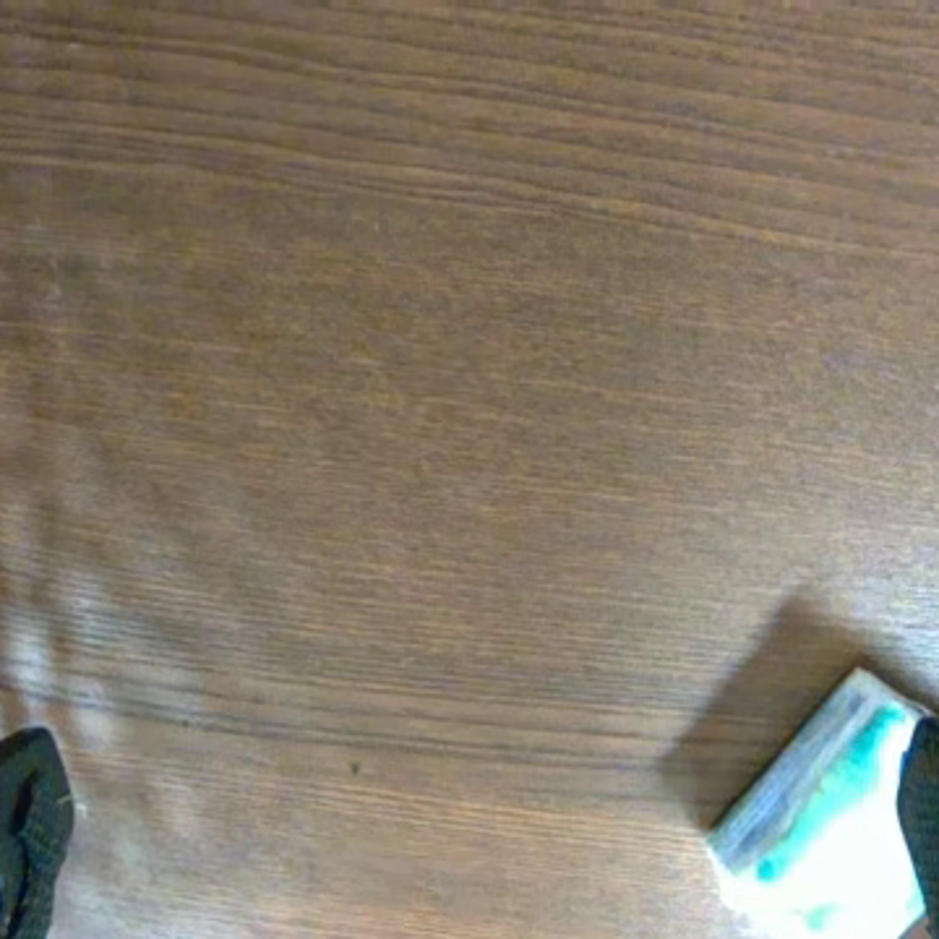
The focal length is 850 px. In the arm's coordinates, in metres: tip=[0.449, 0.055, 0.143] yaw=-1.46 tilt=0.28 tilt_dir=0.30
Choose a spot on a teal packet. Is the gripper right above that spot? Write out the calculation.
Teal packet: at (828, 822)
Where the gripper would land: (516, 492)
Gap right in the image ≈ 0.091 m
Gap up in the image ≈ -0.092 m
Image right, in the arm's axes = (cos(yaw), sin(yaw)) = (cos(-1.46), sin(-1.46)) = (0.111, -0.994)
Image up, in the arm's axes = (-sin(yaw), cos(yaw)) = (0.994, 0.111)
Move = gap right · image right + gap up · image up = 0.091 · (0.111, -0.994) + (-0.092) · (0.994, 0.111) = (-0.081, -0.101) m
New position = tip + move = (0.449, 0.055) + (-0.081, -0.101) = (0.368, -0.046) m
Length of the move = √((-0.081)² + (-0.101)²) = 0.129 m
Lined up (within 0.02 m)? 0.129 ≥ 0.02, so no
